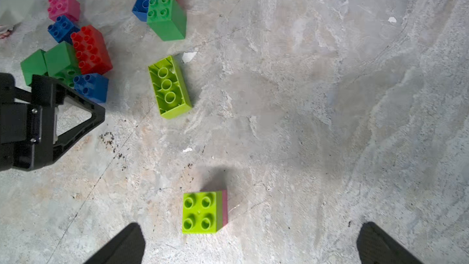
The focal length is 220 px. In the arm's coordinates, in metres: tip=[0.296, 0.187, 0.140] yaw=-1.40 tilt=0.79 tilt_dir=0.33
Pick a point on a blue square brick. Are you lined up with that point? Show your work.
Blue square brick: pixel (61, 30)
Spot straight below the gripper: (268, 207)
Offset right in the image ≈ -0.291 m
Offset up in the image ≈ 0.214 m
Image right, in the arm's axes = (cos(yaw), sin(yaw)) = (cos(-1.40), sin(-1.40)) = (0.170, -0.985)
Image up, in the arm's axes = (-sin(yaw), cos(yaw)) = (0.985, 0.170)
Move = offset right × image right + offset up × image up = -0.291 × (0.170, -0.985) + 0.214 × (0.985, 0.170) = (0.161, 0.323) m
New position = tip + move = (0.296, 0.187) + (0.161, 0.323) = (0.457, 0.510) m
Distance to move = √(0.161² + 0.323²) = 0.361 m
Lined up (within 0.02 m)? 0.361 ≥ 0.02, so no
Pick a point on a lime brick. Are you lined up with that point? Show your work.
Lime brick: pixel (173, 103)
Spot straight below the gripper: (268, 207)
Offset right in the image ≈ -0.105 m
Offset up in the image ≈ 0.102 m
Image right, in the arm's axes = (cos(yaw), sin(yaw)) = (cos(-1.40), sin(-1.40)) = (0.170, -0.985)
Image up, in the arm's axes = (-sin(yaw), cos(yaw)) = (0.985, 0.170)
Move = offset right × image right + offset up × image up = -0.105 × (0.170, -0.985) + 0.102 × (0.985, 0.170) = (0.083, 0.121) m
New position = tip + move = (0.296, 0.187) + (0.083, 0.121) = (0.379, 0.308) m
Distance to move = √(0.083² + 0.121²) = 0.147 m
Lined up (within 0.02 m)? 0.147 ≥ 0.02, so no
